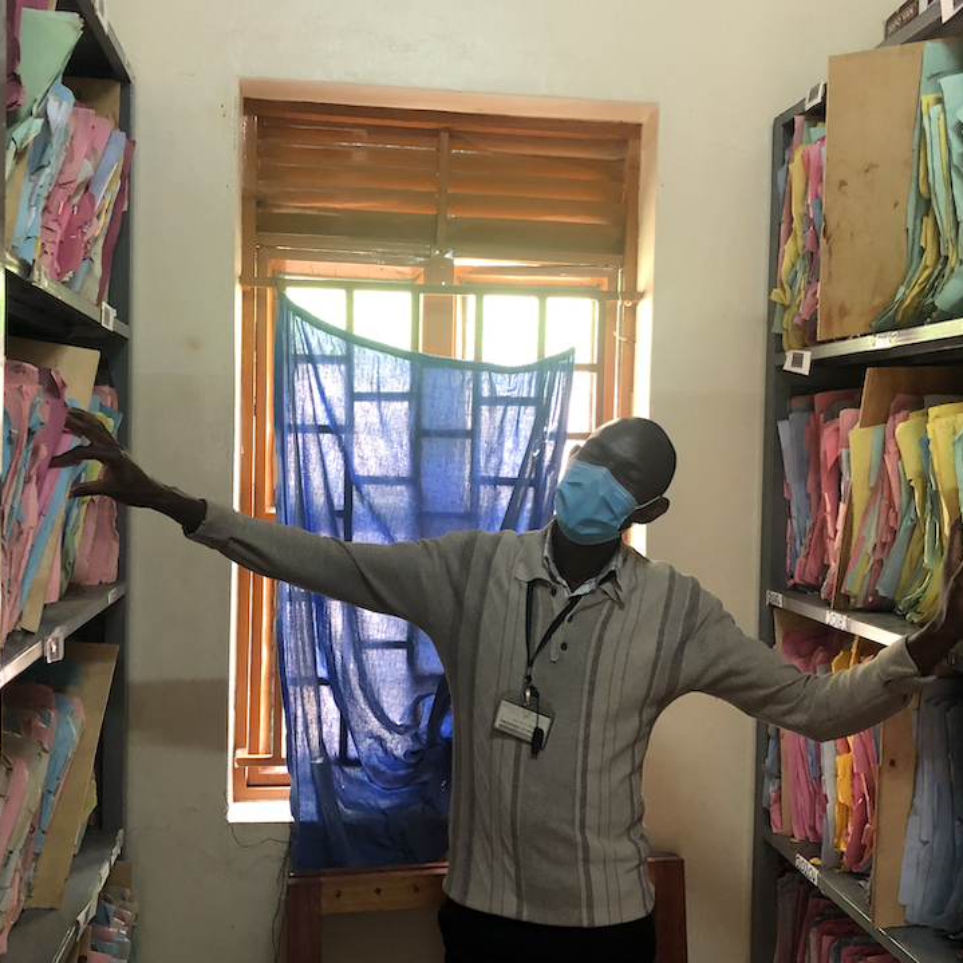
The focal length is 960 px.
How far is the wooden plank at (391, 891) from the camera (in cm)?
209.0
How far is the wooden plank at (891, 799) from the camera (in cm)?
167.1
